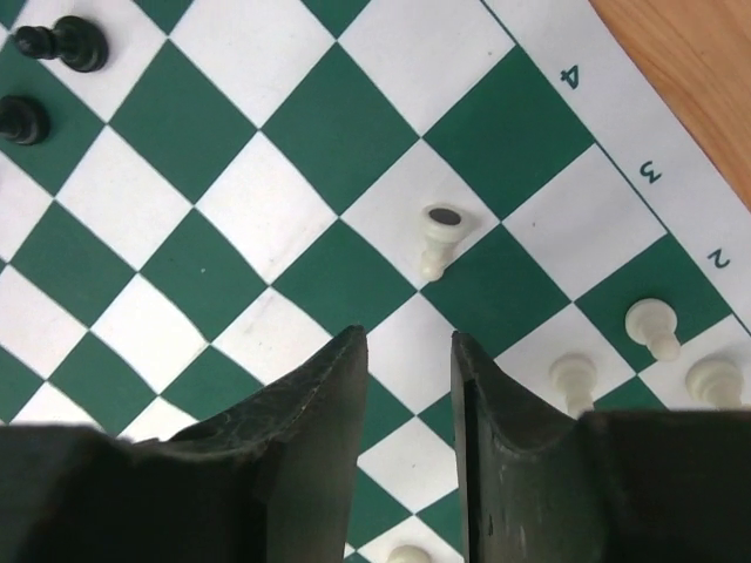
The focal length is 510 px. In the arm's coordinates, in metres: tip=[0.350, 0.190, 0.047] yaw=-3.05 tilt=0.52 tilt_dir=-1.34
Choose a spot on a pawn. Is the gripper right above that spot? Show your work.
Pawn: pixel (74, 41)
Where the gripper would land: (416, 301)
Error right in the image ≈ -0.100 m
Error up in the image ≈ 0.083 m
Image right, in the arm's axes = (cos(yaw), sin(yaw)) = (cos(-3.05), sin(-3.05)) = (-0.996, -0.091)
Image up, in the arm's axes = (-sin(yaw), cos(yaw)) = (0.091, -0.996)
Move = error right × image right + error up × image up = -0.100 × (-0.996, -0.091) + 0.083 × (0.091, -0.996) = (0.107, -0.074) m
Goal = tip + move = (0.350, 0.190) + (0.107, -0.074) = (0.457, 0.116) m
Distance to move = √(0.107² + (-0.074)²) = 0.130 m
Lined up (within 0.02 m)? 0.130 ≥ 0.02, so no
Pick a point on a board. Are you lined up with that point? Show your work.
Board: pixel (181, 239)
Where the gripper would land: (416, 301)
Error right in the image ≈ -0.083 m
Error up in the image ≈ 0.021 m
Image right, in the arm's axes = (cos(yaw), sin(yaw)) = (cos(-3.05), sin(-3.05)) = (-0.996, -0.091)
Image up, in the arm's axes = (-sin(yaw), cos(yaw)) = (0.091, -0.996)
Move = error right × image right + error up × image up = -0.083 × (-0.996, -0.091) + 0.021 × (0.091, -0.996) = (0.085, -0.013) m
Goal = tip + move = (0.350, 0.190) + (0.085, -0.013) = (0.435, 0.177) m
Distance to move = √(0.085² + (-0.013)²) = 0.086 m
Lined up (within 0.02 m)? 0.086 ≥ 0.02, so no
